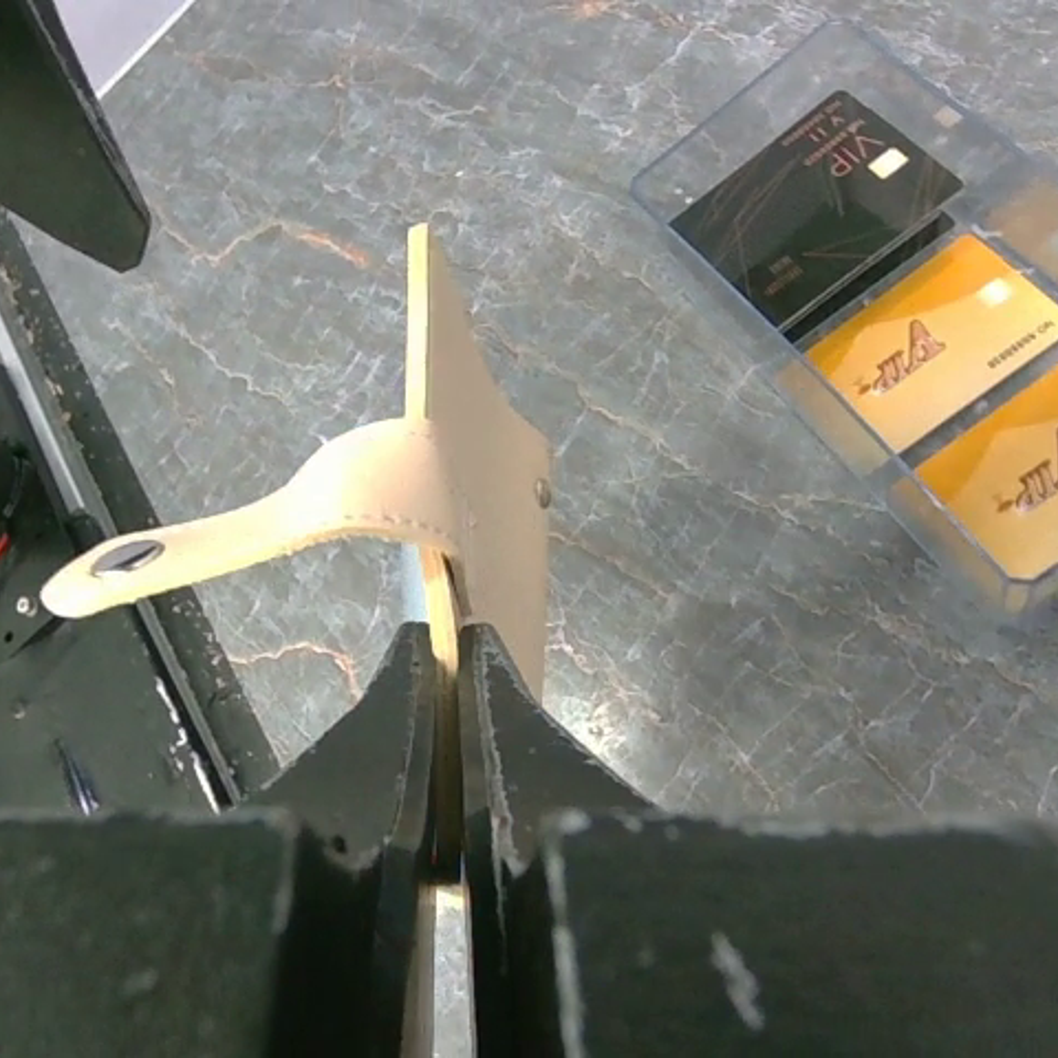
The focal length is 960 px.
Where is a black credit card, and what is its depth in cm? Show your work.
Position in the image: (838, 188)
Opposite edges: (732, 282), (902, 135)
Span in pixels = √((902 − 732)² + (282 − 135)²) = 225 px
True span ≈ 8.1 cm
Distance from the camera = focal length × true span / span in pixels = 960 × 8.1 / 225 = 34.6 cm
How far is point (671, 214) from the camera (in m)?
0.412
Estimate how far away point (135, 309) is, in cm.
55.3
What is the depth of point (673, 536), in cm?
36.6
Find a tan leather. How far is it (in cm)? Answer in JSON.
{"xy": [428, 479], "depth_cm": 13.3}
